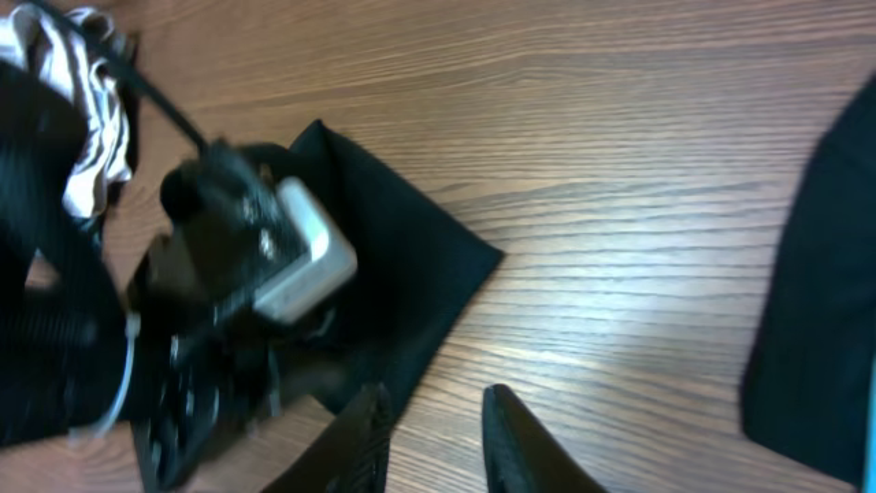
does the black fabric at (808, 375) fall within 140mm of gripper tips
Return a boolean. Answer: false
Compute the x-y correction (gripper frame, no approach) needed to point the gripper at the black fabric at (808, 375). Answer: 201mm right, 91mm down
